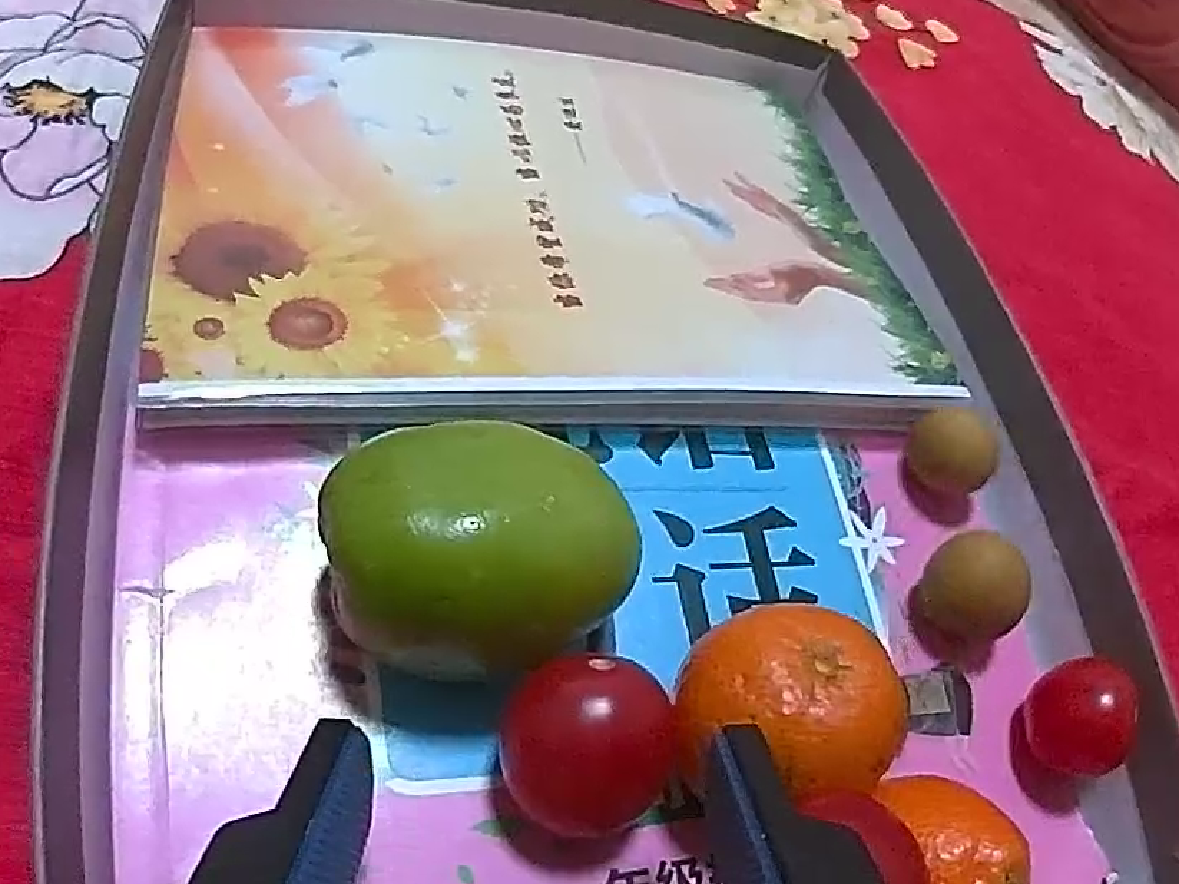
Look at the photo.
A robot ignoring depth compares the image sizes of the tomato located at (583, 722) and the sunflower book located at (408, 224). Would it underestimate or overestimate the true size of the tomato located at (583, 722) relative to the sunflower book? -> Overestimate.
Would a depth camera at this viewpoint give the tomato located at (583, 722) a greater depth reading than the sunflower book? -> No.
